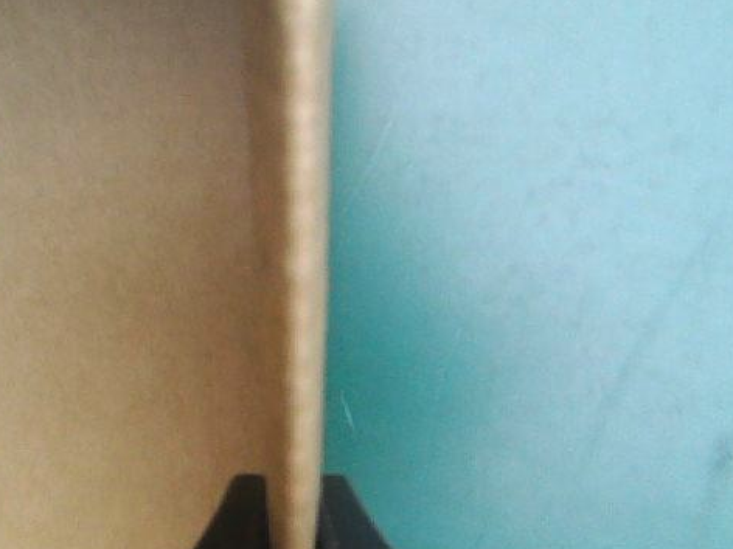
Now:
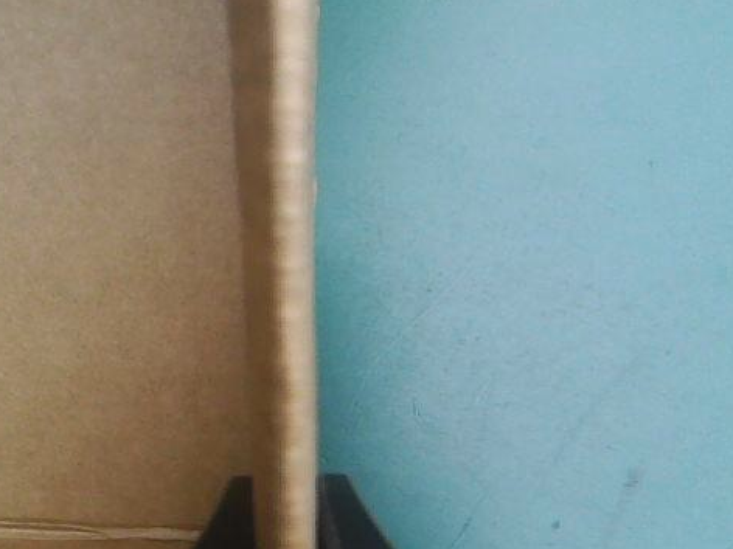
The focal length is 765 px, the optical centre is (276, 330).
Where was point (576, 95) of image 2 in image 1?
out of view
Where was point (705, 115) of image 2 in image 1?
out of view
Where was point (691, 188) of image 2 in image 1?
out of view
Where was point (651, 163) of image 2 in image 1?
out of view
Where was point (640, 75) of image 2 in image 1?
out of view
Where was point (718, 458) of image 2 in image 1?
out of view
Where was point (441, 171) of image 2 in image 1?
out of view
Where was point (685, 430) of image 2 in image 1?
out of view
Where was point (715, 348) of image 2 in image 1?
out of view
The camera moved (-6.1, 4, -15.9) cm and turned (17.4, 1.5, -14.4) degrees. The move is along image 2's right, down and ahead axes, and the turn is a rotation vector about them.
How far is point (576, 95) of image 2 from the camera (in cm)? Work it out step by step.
Match in image 1: out of view, so can't triangulate
Depth by eye ≈ 36.4 cm
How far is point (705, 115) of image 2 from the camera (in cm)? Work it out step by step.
Match in image 1: out of view, so can't triangulate
Depth by eye ≈ 35.7 cm
